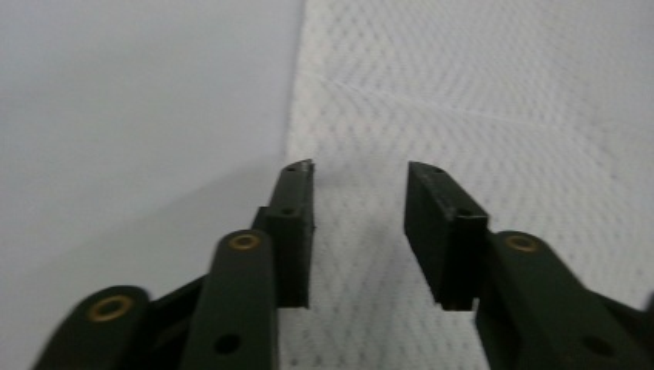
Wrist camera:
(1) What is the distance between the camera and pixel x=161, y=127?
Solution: Roughly 126 mm from the viewpoint.
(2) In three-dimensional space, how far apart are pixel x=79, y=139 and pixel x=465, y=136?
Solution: Roughly 161 mm in a straight line.
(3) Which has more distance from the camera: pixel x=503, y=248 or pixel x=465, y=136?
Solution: Pixel x=465, y=136, by depth.
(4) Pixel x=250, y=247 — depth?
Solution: 71 mm.
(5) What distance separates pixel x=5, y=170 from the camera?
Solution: Roughly 111 mm.
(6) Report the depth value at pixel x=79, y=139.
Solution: Pixel x=79, y=139 sits about 119 mm away.
